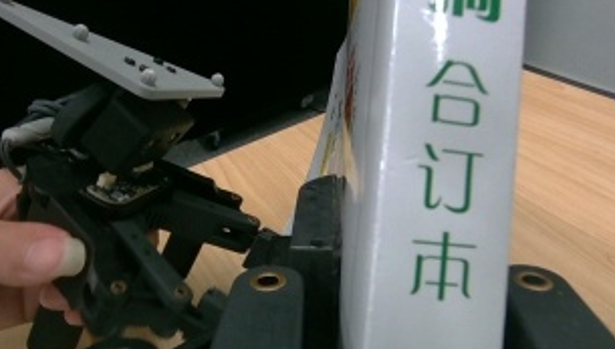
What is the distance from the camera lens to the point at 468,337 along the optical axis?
5.9 centimetres

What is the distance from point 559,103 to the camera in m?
0.41

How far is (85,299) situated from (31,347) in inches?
3.97

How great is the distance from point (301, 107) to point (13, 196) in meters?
1.44

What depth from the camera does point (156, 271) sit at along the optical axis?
17.3 centimetres

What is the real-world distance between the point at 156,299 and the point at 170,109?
3.36 inches

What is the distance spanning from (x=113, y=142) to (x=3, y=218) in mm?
56

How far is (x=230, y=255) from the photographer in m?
0.31

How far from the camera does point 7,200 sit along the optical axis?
18.8 centimetres

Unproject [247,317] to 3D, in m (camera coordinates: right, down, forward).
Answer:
(-0.009, 0.021, 0.066)

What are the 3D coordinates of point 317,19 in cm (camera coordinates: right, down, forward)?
(3.6, -50.0, 142.2)

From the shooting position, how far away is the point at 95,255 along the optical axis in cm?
16.9

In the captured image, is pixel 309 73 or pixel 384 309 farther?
pixel 309 73

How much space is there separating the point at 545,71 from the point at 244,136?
3.700ft

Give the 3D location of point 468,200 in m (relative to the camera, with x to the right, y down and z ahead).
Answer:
(0.023, 0.004, 0.061)

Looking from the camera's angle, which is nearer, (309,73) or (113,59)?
(113,59)

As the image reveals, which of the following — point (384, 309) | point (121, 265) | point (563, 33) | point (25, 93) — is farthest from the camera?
point (563, 33)

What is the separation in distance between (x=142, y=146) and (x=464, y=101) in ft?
0.51

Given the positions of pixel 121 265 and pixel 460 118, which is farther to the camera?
pixel 121 265

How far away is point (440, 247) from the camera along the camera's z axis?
0.06 m

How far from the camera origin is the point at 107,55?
0.610ft

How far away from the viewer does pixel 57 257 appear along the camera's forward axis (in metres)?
0.17

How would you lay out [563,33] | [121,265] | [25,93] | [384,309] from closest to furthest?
1. [384,309]
2. [121,265]
3. [25,93]
4. [563,33]
